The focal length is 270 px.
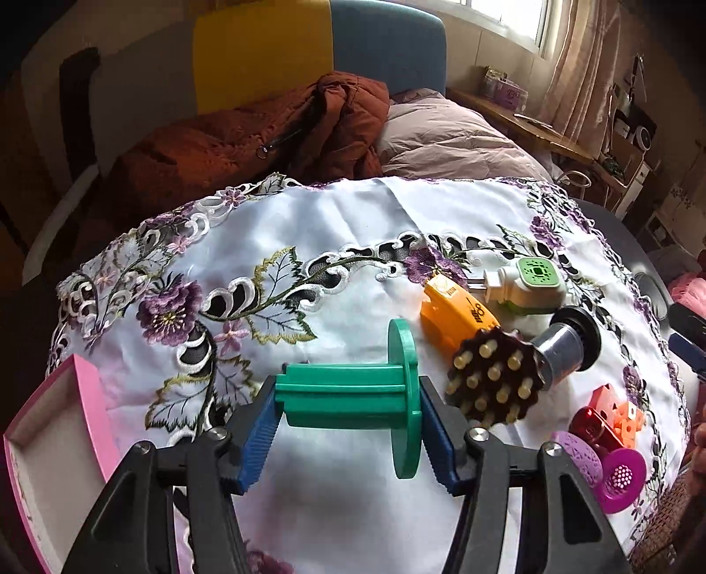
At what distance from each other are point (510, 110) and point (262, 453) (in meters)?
1.333

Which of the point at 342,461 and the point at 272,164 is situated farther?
the point at 272,164

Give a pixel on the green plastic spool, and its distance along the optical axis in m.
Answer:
(353, 393), 0.103 m

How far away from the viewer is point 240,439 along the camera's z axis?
0.233 feet

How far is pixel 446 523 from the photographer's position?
117 millimetres

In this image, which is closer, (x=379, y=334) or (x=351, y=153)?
(x=379, y=334)

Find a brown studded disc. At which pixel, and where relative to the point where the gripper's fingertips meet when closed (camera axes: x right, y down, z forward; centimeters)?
[492, 382], offset (8.2, 0.7, 0.3)

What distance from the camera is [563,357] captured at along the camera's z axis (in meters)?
0.144

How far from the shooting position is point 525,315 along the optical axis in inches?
8.21

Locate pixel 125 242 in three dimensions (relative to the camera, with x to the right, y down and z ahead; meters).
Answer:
(-0.233, -0.069, 0.208)

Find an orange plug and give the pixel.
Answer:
(455, 316)

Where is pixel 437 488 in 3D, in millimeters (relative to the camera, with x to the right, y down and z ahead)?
(55, 109, 131)

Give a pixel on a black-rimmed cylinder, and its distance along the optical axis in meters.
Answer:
(567, 347), 0.146 meters

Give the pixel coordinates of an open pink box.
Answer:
(53, 446)

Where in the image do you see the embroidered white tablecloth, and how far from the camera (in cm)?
(336, 230), 24.4 cm

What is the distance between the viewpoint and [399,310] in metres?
0.202

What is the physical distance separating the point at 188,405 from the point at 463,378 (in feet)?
0.581

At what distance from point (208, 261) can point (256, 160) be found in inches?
11.27

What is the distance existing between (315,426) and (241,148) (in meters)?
0.482

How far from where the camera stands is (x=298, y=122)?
43.4 centimetres

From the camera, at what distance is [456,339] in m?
0.182

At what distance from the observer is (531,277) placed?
18.5 cm
